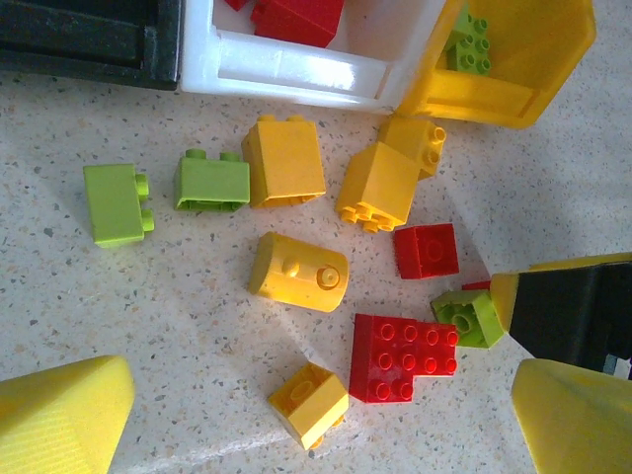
Q: Imagine showing someone this image flipped left-to-right; which object would they see farther left, the red L-shaped brick located at 400,355 or the green brick located at 117,202?
A: The red L-shaped brick
Q: Splitting the image down the middle and listing items per half, on which half's list, left or right, does the green brick located at 117,202 not appear?
A: Right
